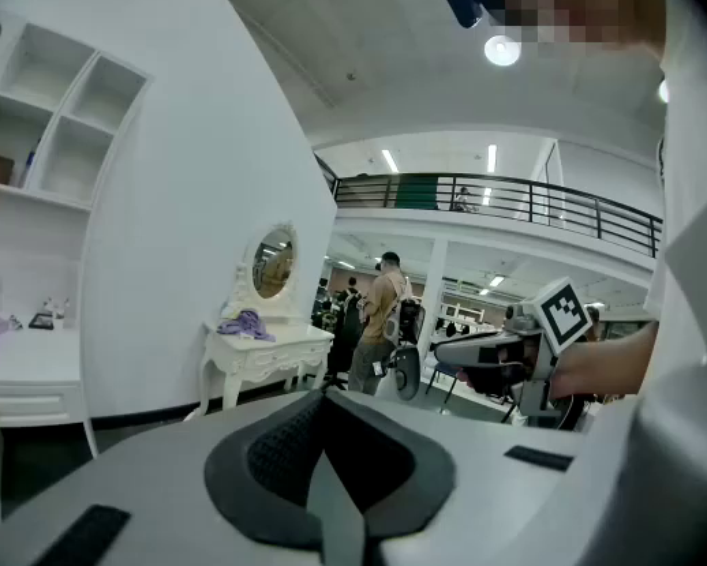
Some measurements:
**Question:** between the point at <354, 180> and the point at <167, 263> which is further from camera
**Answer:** The point at <354, 180>

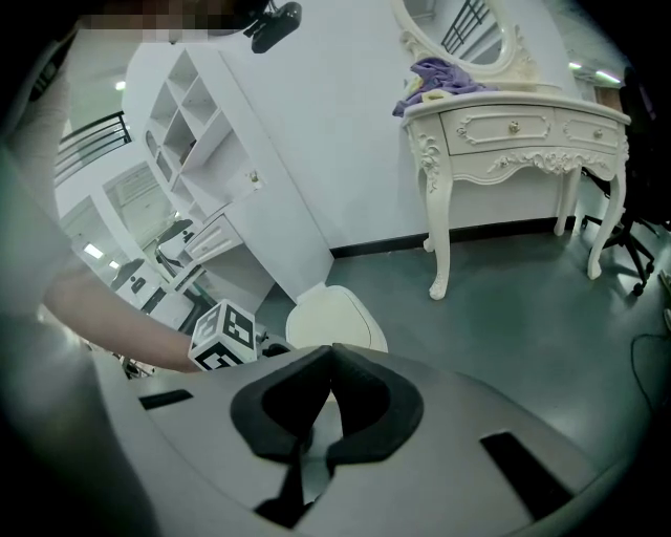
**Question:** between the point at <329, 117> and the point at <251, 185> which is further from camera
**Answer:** The point at <251, 185>

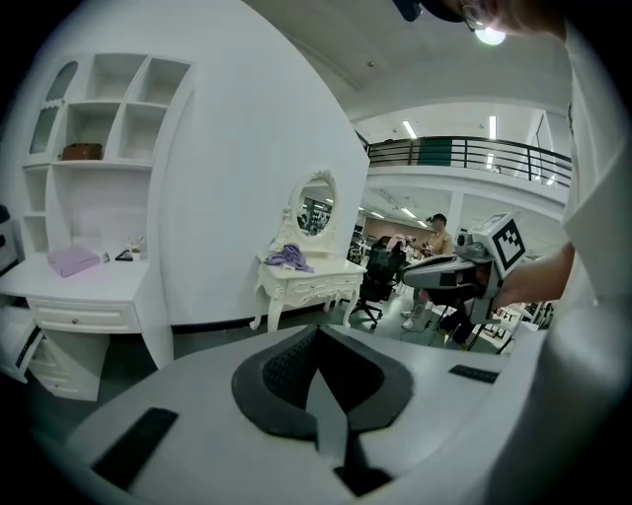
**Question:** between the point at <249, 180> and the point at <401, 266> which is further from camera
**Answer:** The point at <401, 266>

